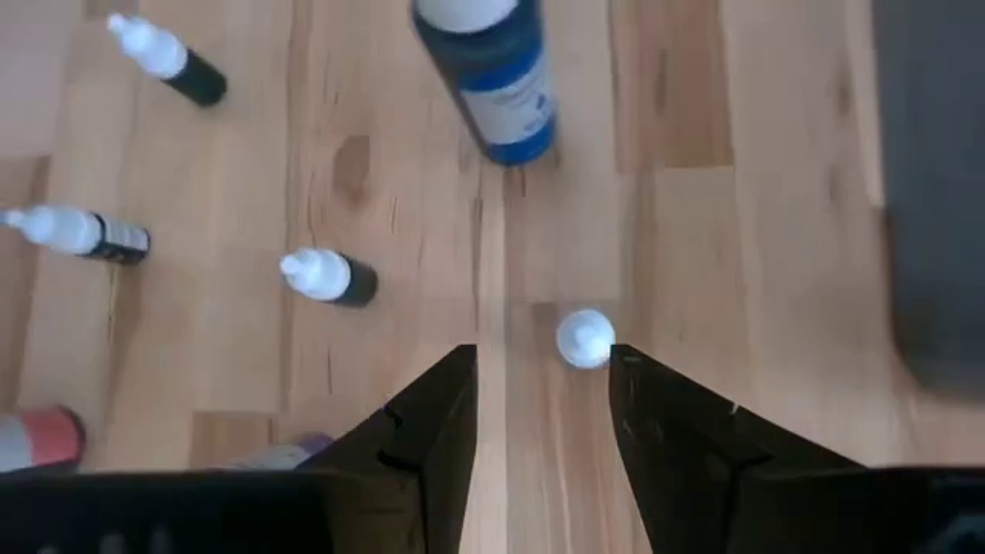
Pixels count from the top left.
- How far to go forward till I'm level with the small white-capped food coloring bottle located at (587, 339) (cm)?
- I'd say 4 centimeters.
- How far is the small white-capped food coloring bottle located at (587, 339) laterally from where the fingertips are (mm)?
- For the small white-capped food coloring bottle located at (587, 339): 15 millimeters to the right.
